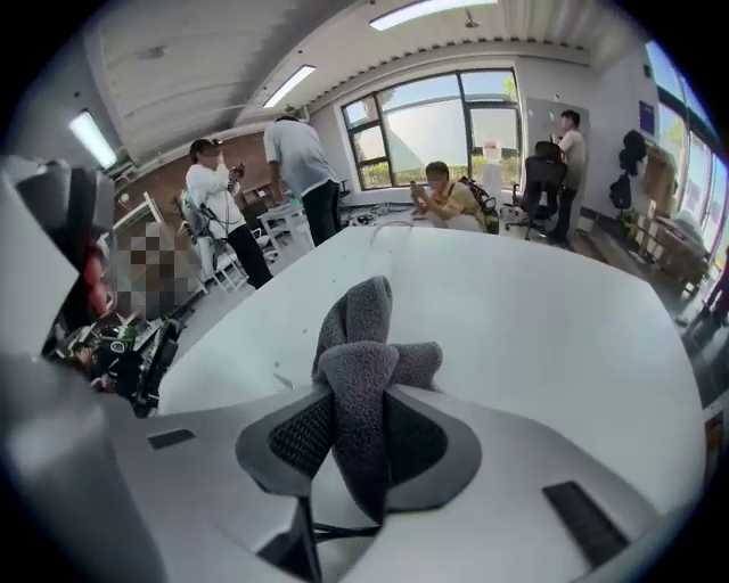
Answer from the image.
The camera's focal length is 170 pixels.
does the spot at pixel (408,153) sit closer to the lens than the spot at pixel (376,403) does
(yes/no)
No
does the spot at pixel (379,419) sit closer to the lens than the spot at pixel (361,207) does
(yes/no)
Yes
does the spot at pixel (445,179) sit closer to the lens than the spot at pixel (414,171) does
(yes/no)
Yes
